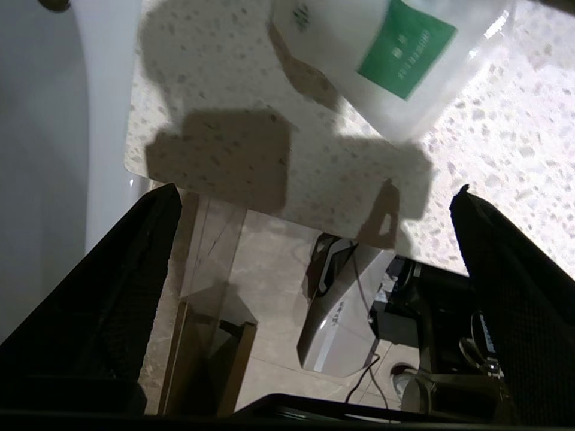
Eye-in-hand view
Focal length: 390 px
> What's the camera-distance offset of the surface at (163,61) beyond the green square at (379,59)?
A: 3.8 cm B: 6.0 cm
A
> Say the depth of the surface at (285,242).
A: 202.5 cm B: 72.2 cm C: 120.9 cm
C
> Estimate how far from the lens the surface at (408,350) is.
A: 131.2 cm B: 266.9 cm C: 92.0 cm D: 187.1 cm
A
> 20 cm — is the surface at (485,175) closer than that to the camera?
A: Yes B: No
A
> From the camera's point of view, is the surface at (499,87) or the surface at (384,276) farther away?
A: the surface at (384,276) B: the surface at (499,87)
A
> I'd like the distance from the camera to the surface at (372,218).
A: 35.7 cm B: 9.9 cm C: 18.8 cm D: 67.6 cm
C
